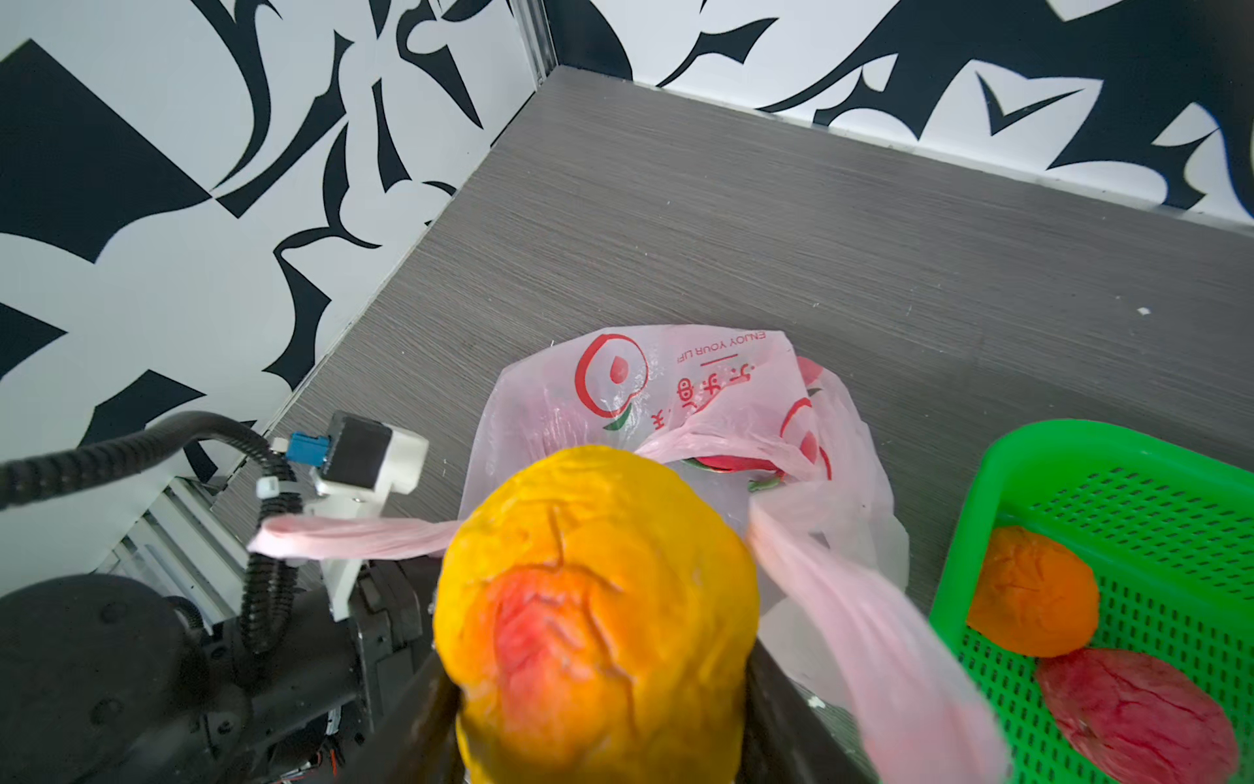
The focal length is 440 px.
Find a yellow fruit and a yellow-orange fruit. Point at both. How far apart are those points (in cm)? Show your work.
Yellow fruit: pixel (598, 594), depth ≈ 7.1 cm
Yellow-orange fruit: pixel (1034, 608), depth ≈ 26.9 cm
Difference in the image plane ≈ 28.0 cm
Depth difference = 26.9 − 7.1 = 19.8 cm
Total distance = √(difference in the image plane² + depth difference²) = √(28.0² + 19.8²) = 34.3 cm
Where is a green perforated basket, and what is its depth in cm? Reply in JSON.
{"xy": [1121, 513], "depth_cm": 29.1}
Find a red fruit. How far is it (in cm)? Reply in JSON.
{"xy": [1099, 703], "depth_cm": 25.5}
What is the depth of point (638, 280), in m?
0.49
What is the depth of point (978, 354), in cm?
39.0
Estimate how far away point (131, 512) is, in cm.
48.1
